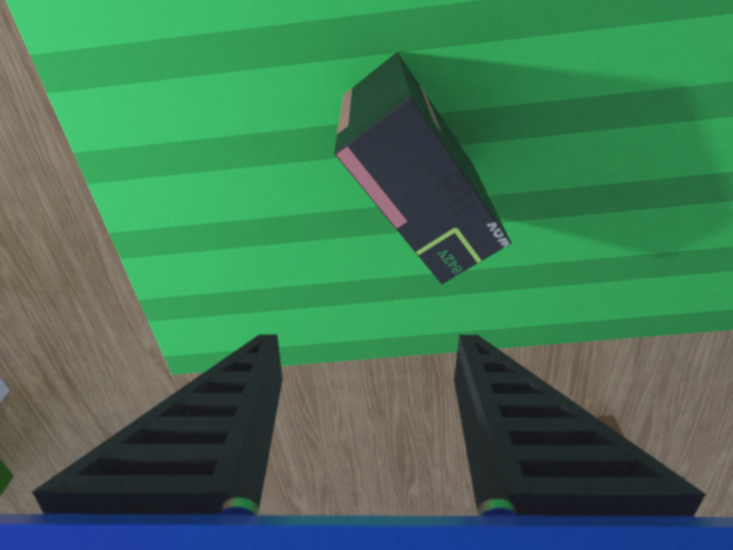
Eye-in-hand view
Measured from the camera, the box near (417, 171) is 8.2 in away.
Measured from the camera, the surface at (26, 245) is 50.7 in away.
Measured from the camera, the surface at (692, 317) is 14.9 in away.
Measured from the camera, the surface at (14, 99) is 42.7 in away.
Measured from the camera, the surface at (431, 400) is 63.0 in away.
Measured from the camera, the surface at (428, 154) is 8.1 in away.
